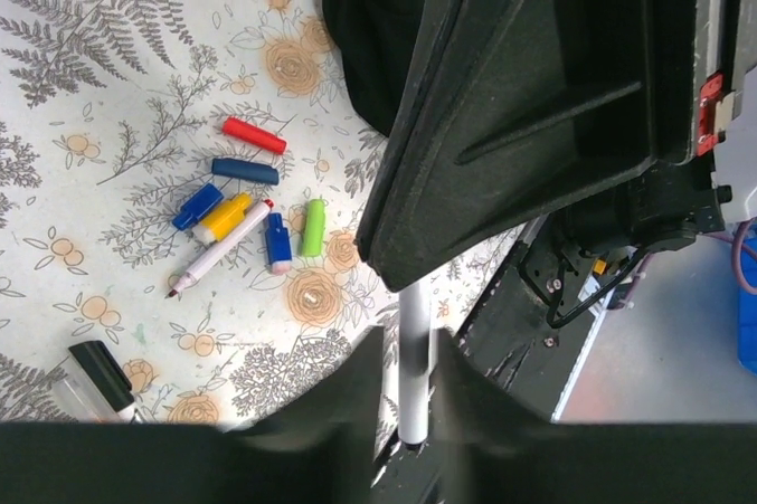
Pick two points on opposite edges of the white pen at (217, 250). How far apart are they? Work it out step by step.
Real size ≈ 8.8 cm
Edge pixels: (168, 297), (271, 200)
Size in pixels = sqrt((271 - 168)^2 + (297 - 200)^2) = 141 px
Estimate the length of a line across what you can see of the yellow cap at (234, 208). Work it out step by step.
Real size ≈ 3.4 cm
Edge pixels: (210, 231), (249, 195)
Size in pixels = sqrt((249 - 210)^2 + (231 - 195)^2) = 53 px
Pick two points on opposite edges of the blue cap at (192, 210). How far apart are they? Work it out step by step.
Real size ≈ 3.4 cm
Edge pixels: (175, 227), (217, 188)
Size in pixels = sqrt((217 - 175)^2 + (227 - 188)^2) = 57 px
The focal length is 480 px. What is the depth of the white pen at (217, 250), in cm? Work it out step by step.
Depth = focal length * real size / size in pixels = 480 * 8.8 / 141 = 30.0 cm
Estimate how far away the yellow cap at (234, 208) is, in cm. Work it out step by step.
Depth = focal length * real size / size in pixels = 480 * 3.4 / 53 = 30.8 cm
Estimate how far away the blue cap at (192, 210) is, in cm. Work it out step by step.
Depth = focal length * real size / size in pixels = 480 * 3.4 / 57 = 28.6 cm
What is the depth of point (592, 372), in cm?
47.5
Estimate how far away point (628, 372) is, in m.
0.508
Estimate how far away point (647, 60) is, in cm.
11.1
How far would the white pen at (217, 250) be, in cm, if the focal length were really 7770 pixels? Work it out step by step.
Depth = focal length * real size / size in pixels = 7770 * 8.8 / 141 = 484.9 cm
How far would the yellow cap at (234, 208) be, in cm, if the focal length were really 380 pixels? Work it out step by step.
Depth = focal length * real size / size in pixels = 380 * 3.4 / 53 = 24.4 cm
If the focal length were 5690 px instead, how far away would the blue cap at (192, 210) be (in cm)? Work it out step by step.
Depth = focal length * real size / size in pixels = 5690 * 3.4 / 57 = 339.4 cm
